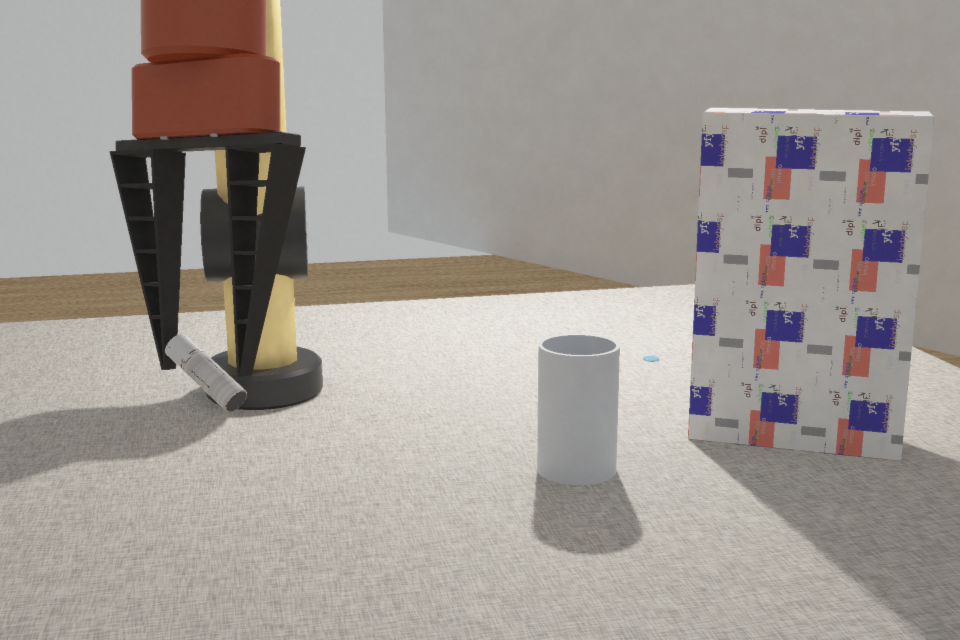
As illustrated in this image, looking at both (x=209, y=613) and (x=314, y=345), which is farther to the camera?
(x=314, y=345)

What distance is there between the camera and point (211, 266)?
107.9 centimetres

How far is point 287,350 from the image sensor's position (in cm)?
112.5

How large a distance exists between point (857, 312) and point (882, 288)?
0.028 m

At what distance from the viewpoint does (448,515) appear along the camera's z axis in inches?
33.98

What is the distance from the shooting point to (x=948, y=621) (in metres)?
0.707

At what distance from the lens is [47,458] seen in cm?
98.0

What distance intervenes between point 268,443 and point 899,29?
3.459 metres

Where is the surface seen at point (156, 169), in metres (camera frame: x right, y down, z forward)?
(-0.168, -0.078, 0.583)

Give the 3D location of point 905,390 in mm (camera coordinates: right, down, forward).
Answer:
(360, 60, 951)

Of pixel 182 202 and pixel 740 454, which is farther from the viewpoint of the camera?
pixel 740 454

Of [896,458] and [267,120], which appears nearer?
[267,120]

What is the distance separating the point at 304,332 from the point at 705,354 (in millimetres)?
568

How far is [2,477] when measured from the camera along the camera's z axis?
0.939m

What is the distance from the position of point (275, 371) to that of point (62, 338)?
15.57 inches

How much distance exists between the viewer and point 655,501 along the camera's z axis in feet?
2.910

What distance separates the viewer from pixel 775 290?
0.964 m
